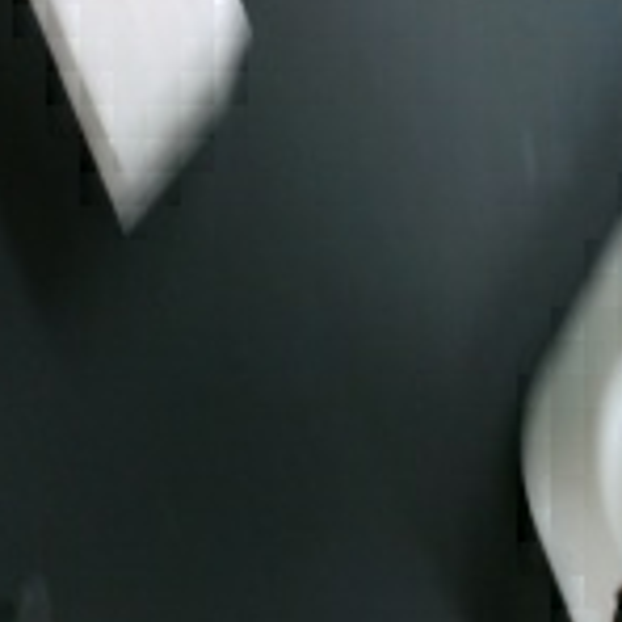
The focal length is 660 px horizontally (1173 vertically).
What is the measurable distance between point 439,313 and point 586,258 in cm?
4.7

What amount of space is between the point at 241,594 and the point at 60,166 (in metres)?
0.069

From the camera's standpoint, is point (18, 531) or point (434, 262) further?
point (434, 262)

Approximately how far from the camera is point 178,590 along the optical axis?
0.151 m

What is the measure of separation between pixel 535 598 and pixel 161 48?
4.91 inches

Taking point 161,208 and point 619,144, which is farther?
point 619,144

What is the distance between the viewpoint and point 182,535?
15.2 cm

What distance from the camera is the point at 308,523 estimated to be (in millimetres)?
162

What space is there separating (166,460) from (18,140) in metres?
0.052

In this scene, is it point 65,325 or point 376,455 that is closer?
point 65,325

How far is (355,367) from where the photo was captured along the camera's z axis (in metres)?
0.168

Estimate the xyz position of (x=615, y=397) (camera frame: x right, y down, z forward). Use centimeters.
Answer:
(8.0, 1.3, 17.8)

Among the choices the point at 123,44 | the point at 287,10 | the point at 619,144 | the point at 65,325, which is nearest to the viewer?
the point at 123,44

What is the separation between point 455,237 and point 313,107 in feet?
0.143

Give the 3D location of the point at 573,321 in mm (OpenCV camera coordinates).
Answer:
(73, 2, 188)

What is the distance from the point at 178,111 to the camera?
0.128 m

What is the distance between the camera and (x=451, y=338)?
0.176m

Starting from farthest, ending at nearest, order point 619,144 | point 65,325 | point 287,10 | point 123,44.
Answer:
point 619,144, point 287,10, point 65,325, point 123,44

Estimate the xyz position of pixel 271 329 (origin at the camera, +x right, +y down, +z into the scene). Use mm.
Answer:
(-10, 3, 162)

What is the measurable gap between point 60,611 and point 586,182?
152mm

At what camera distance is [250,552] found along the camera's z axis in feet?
0.514

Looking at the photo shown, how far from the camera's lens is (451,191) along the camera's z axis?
17.9 cm

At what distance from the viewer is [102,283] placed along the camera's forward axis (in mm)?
150
